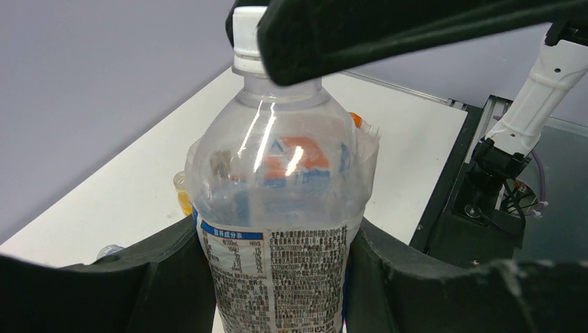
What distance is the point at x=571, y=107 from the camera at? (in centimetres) 69.2 cm
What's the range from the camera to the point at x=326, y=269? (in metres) 0.094 m
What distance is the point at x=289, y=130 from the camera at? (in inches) 3.2 in
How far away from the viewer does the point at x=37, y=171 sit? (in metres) 0.622 m
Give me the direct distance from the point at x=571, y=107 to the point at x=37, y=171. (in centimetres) 119.7 cm
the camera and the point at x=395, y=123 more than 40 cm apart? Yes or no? Yes
